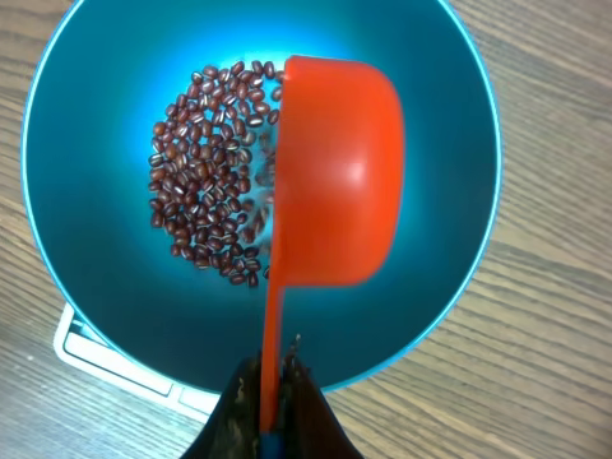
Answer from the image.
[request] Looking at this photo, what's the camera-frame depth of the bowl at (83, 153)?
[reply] That's 163 millimeters.
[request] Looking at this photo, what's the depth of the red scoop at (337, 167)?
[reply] That's 89 millimeters.
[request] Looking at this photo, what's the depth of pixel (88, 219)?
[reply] That's 165 millimeters.
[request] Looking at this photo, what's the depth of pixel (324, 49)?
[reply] That's 190 millimeters.
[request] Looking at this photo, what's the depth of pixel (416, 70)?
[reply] That's 165 millimeters.
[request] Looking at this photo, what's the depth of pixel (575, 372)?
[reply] That's 266 millimeters.
